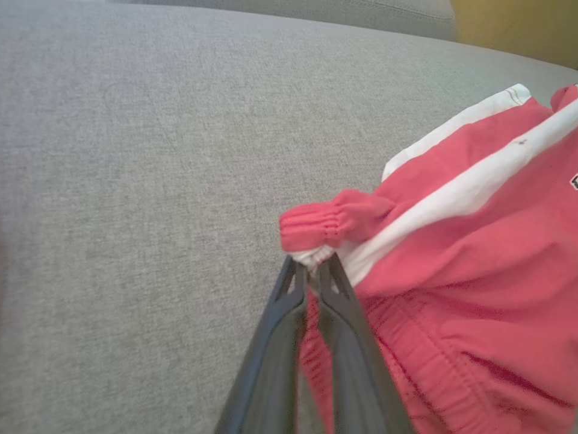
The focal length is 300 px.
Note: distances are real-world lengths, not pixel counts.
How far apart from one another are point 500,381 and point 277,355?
8.4 centimetres

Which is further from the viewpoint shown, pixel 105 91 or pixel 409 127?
pixel 409 127

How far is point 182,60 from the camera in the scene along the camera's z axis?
0.641 ft

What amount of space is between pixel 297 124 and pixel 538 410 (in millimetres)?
175

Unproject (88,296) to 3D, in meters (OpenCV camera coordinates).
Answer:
(-0.074, 0.030, 0.112)

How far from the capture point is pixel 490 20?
0.506 m

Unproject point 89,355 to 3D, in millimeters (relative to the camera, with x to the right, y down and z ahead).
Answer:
(-69, 48, 102)

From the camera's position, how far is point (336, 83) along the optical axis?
0.706 ft

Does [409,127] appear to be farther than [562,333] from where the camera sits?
Yes

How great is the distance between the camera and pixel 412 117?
0.212 meters

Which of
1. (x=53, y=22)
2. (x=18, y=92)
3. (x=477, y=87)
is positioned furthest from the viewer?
(x=477, y=87)

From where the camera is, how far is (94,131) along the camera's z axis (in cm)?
15.1

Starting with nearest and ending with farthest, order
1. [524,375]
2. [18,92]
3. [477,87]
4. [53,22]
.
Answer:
[524,375] → [18,92] → [53,22] → [477,87]

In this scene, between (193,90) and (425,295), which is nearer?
(425,295)

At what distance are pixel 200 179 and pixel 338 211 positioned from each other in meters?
0.077

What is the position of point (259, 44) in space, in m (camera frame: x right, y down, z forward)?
(-0.022, -0.131, 0.228)

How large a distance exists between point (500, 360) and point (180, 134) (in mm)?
172

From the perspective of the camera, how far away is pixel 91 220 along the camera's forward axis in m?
0.127

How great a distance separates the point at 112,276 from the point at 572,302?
184 millimetres

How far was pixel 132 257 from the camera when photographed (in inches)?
4.80

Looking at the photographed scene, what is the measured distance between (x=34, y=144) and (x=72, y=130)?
0.055ft

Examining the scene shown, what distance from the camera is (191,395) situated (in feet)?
0.336

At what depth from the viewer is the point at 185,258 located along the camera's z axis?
0.126 m
